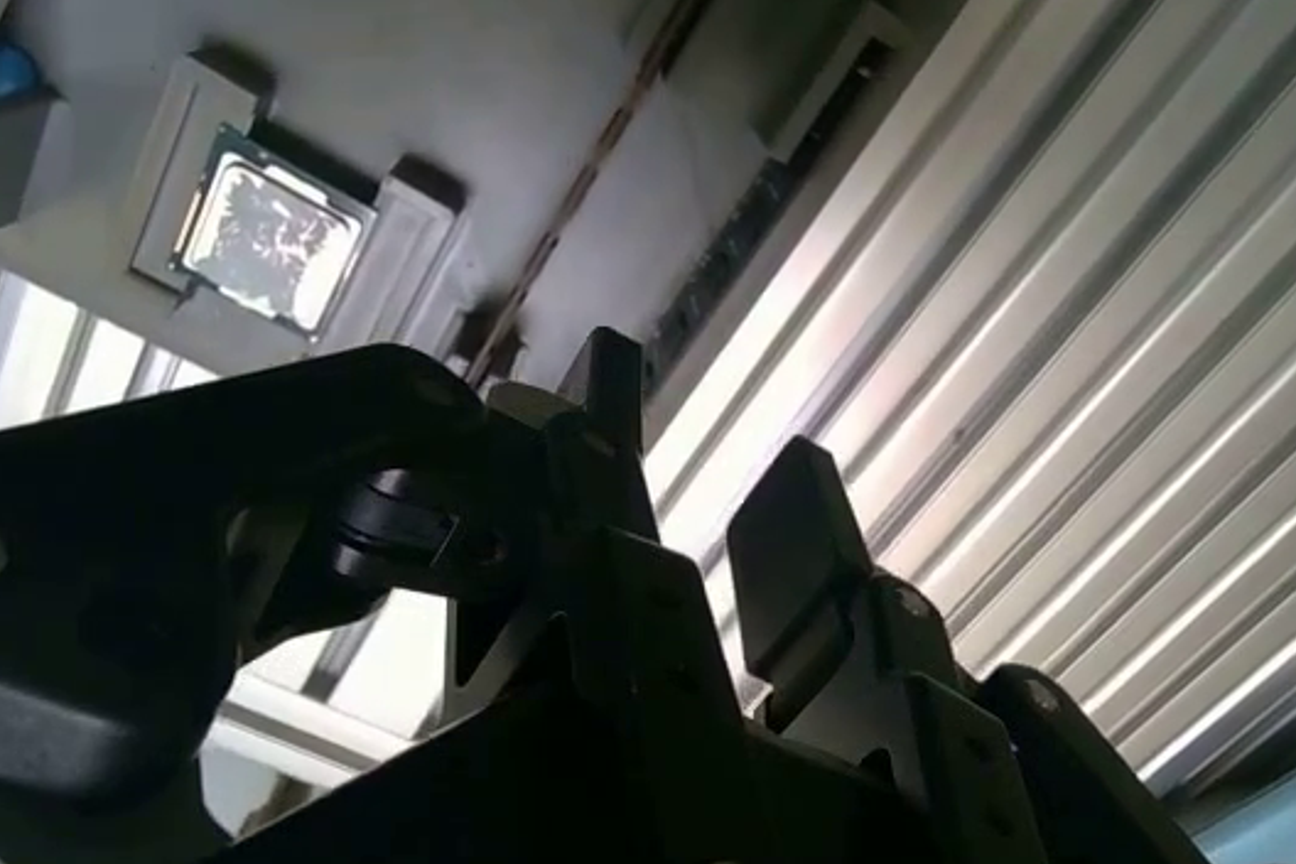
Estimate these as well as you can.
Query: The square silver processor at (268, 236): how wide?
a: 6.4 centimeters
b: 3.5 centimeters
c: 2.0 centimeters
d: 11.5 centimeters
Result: b: 3.5 centimeters
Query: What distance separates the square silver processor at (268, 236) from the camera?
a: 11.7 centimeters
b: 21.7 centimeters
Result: b: 21.7 centimeters
